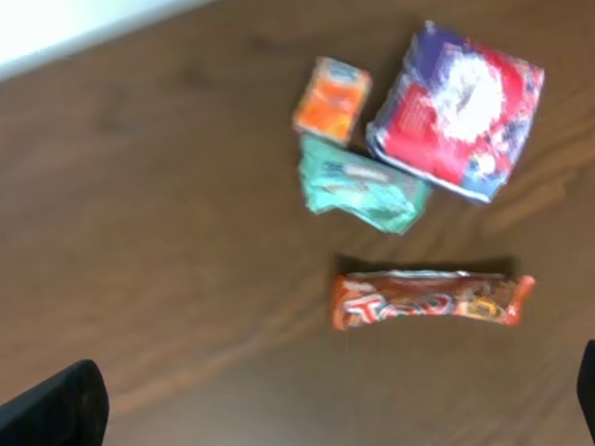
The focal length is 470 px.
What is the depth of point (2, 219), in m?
0.419
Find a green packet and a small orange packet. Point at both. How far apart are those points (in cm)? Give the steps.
Green packet: at (352, 184), depth ≈ 41.7 cm
Small orange packet: at (339, 86), depth ≈ 43.7 cm
Offset in the image plane ≈ 9.4 cm
Depth offset = 43.7 - 41.7 = 2.0 cm
Distance = √(offset in the image plane² + depth offset²) = √(9.4² + 2.0²) = 9.6 cm
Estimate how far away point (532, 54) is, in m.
0.501
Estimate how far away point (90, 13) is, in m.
0.436
